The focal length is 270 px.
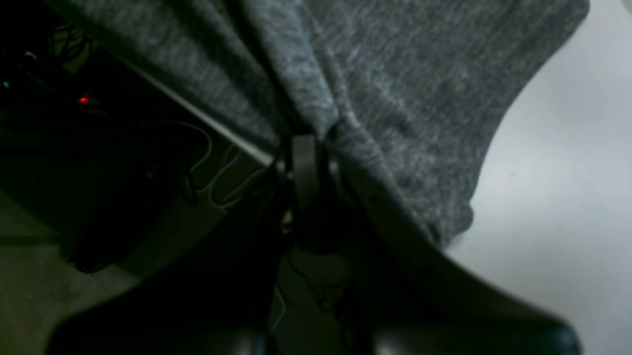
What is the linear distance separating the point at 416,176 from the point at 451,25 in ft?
0.250

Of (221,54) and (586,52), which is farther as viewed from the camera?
(586,52)

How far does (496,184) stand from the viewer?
141mm

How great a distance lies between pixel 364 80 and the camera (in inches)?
5.01

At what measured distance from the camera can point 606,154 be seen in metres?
0.155

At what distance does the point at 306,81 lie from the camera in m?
0.112

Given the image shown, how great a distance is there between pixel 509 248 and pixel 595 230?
0.061 m

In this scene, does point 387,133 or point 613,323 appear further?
point 613,323

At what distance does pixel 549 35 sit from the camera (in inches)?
5.59

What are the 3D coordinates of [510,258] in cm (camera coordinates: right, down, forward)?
(10.5, 4.4, 14.6)

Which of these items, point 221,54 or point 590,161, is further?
point 590,161

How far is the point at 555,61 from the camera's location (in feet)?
0.473

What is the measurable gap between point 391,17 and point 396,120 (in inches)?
1.89

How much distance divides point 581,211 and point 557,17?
0.108m

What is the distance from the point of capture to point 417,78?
132mm

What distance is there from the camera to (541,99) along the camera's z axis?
0.144 metres

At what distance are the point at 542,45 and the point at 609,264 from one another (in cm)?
13.7

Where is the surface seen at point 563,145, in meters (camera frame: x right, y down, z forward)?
(0.136, -0.018, 0.148)

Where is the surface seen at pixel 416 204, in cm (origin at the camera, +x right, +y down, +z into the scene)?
(4.9, 1.3, 13.3)

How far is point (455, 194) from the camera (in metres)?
0.136

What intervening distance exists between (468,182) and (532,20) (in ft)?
0.301
